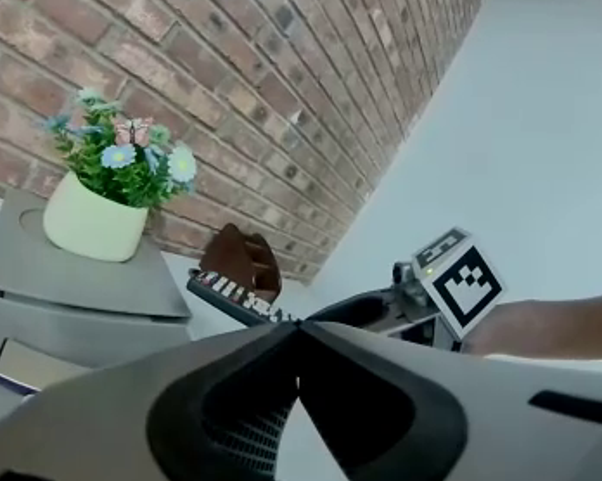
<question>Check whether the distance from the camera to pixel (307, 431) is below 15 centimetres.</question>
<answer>No</answer>
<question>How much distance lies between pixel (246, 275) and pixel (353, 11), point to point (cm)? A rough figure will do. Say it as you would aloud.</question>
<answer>Sixty-four centimetres</answer>
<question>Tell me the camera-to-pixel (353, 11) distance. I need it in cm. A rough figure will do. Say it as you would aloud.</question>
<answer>Forty-six centimetres</answer>
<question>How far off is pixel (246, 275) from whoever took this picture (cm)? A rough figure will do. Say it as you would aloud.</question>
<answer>Forty-nine centimetres</answer>
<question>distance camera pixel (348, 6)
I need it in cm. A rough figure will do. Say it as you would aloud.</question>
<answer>Forty-five centimetres</answer>
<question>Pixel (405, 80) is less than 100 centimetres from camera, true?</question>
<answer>Yes</answer>
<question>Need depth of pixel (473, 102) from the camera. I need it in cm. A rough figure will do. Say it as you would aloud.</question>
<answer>Eighty-three centimetres</answer>
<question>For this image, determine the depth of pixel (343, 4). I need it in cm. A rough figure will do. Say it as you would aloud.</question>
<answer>Forty-four centimetres</answer>
